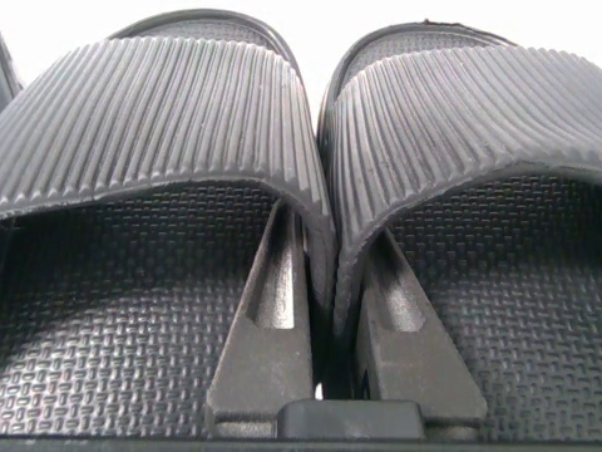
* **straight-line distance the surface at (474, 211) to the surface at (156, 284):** 8.8 cm
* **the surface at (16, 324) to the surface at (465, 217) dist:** 12.0 cm
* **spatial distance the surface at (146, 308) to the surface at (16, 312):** 3.2 cm
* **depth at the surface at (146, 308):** 10.5 cm
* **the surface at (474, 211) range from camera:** 11.2 cm
